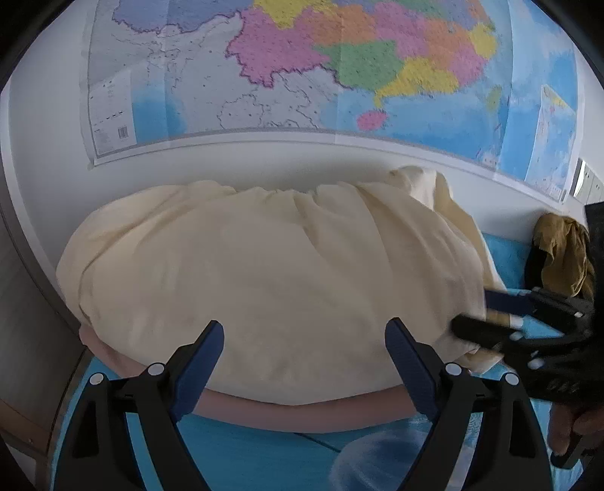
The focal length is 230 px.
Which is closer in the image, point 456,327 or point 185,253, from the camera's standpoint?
point 456,327

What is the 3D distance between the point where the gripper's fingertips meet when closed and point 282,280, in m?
0.028

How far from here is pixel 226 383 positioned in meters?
0.121

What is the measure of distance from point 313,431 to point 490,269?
0.656 feet

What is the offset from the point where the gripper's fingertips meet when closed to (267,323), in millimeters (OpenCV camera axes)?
(-21, 2, 1)

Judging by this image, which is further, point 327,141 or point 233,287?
point 327,141

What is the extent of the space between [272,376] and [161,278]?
107 millimetres

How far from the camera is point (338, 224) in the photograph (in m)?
0.175

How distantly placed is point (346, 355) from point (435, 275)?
7.5 centimetres

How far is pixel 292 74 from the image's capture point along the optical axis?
22.6 centimetres

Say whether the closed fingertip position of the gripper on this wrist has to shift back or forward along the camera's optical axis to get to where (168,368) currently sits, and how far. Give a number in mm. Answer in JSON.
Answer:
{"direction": "back", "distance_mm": 63}

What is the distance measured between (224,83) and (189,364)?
0.331 m

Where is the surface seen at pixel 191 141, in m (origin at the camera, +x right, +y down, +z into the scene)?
(-0.177, -0.185, 0.303)

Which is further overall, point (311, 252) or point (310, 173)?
point (310, 173)

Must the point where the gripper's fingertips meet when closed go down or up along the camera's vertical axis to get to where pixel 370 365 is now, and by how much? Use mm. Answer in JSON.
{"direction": "down", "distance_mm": 24}

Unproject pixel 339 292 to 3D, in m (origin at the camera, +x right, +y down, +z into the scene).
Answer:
(0.021, 0.020, 0.137)

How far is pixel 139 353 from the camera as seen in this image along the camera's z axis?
0.128m

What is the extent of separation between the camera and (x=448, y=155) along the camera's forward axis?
26.3 centimetres

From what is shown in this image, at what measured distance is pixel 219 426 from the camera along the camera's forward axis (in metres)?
0.140

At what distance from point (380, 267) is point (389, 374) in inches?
2.68

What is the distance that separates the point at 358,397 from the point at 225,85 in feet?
1.222

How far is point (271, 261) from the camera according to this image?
0.495 feet

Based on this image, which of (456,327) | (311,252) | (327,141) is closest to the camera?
(456,327)

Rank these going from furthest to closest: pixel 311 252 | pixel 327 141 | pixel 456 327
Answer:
pixel 327 141 → pixel 311 252 → pixel 456 327

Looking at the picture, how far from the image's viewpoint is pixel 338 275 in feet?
0.473

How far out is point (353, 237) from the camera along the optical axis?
16.5 cm

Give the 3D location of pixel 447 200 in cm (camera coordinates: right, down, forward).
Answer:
(15.3, -6.3, 20.8)
